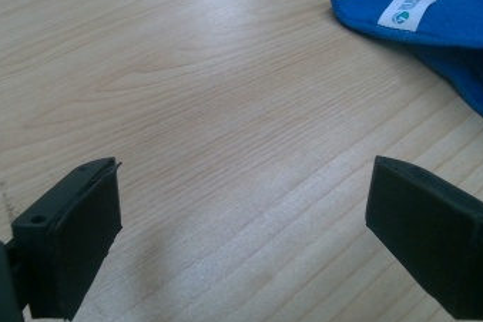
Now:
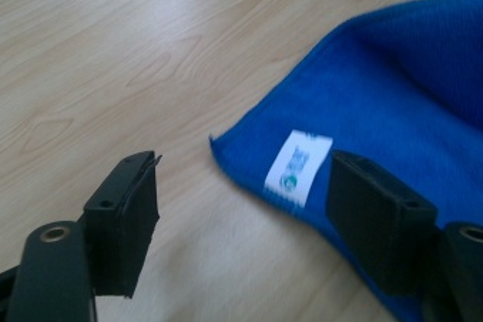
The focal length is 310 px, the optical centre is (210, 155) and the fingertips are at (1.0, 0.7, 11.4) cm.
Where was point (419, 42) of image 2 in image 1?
out of view
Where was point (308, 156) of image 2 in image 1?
[419, 0]
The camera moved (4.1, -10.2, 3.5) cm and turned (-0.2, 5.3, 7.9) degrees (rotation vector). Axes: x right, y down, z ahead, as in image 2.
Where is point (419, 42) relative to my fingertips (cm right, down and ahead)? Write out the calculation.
Same point in image 1: out of view, so can't triangulate
Estimated depth ≈ 16.1 cm
Right of the camera ≈ 11.0 cm
Down from the camera ≈ -6.0 cm
Offset = (right, down, depth) − fingertips = (11.0, -6.0, 16.1) − (1.0, 0.7, 11.4) = (10.0, -6.7, 4.7) cm
Between the fingers? no
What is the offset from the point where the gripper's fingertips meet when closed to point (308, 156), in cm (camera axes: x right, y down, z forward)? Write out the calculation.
Same point in image 1: (419, 0)
Lens distortion: small
Corrected for the turn = (419, 0) rotated by (0.2, -5.3, -7.9) degrees = (358, -17)
Shift in y = -17 − 156 = -173 px
Pixels from centre = -17 − 155 = -172 px
Depth = (focal length × move down − pixels from centre × move ahead) / shift = (310 × (-10.2) − (-172) × 3.5) / (-173) = (-3162 − (-602)) / (-173) = -2560 / (-173) = 14.8 cm
Right of the camera = (x − centre x) × depth / focal length = (308 − 210) × 14.8 / 310 = 4.7 cm
Down from the camera = (y − centre y) × depth / focal length = (156 − 155) × 14.8 / 310 = 0.0 cm
Offset = (right, down, depth) − fingertips = (4.7, 0.0, 14.8) − (1.0, 0.7, 11.4) = (3.7, -0.7, 3.4) cm
Between the fingers? no
